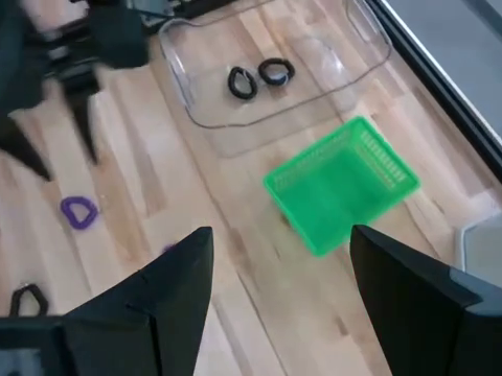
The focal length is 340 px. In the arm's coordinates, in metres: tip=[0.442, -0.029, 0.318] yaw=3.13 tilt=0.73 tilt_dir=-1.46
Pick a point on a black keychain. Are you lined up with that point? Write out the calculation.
Black keychain: pixel (275, 81)
Where the gripper would land if it went straight down: (293, 297)
Offset right in the picture ≈ -0.016 m
Offset up in the picture ≈ 0.302 m
Picture right, in the arm's axes = (cos(yaw), sin(yaw)) = (cos(3.13), sin(3.13)) = (-1.000, 0.012)
Picture up, in the arm's axes = (-sin(yaw), cos(yaw)) = (-0.012, -1.000)
Move = offset right × picture right + offset up × picture up = -0.016 × (-1.000, 0.012) + 0.302 × (-0.012, -1.000) = (0.012, -0.302) m
Target = tip + move = (0.442, -0.029) + (0.012, -0.302) = (0.454, -0.331) m
Length of the move = √(0.012² + (-0.302)²) = 0.302 m
Lined up (within 0.02 m)? 0.302 ≥ 0.02, so no
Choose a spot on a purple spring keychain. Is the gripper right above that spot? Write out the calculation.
Purple spring keychain: pixel (75, 200)
Where the gripper would land if it went straight down: (293, 297)
Offset right in the picture ≈ -0.291 m
Offset up in the picture ≈ 0.125 m
Picture right, in the arm's axes = (cos(yaw), sin(yaw)) = (cos(3.13), sin(3.13)) = (-1.000, 0.012)
Picture up, in the arm's axes = (-sin(yaw), cos(yaw)) = (-0.012, -1.000)
Move = offset right × picture right + offset up × picture up = -0.291 × (-1.000, 0.012) + 0.125 × (-0.012, -1.000) = (0.289, -0.128) m
Target = tip + move = (0.442, -0.029) + (0.289, -0.128) = (0.731, -0.157) m
Length of the move = √(0.289² + (-0.128)²) = 0.316 m
Lined up (within 0.02 m)? 0.316 ≥ 0.02, so no
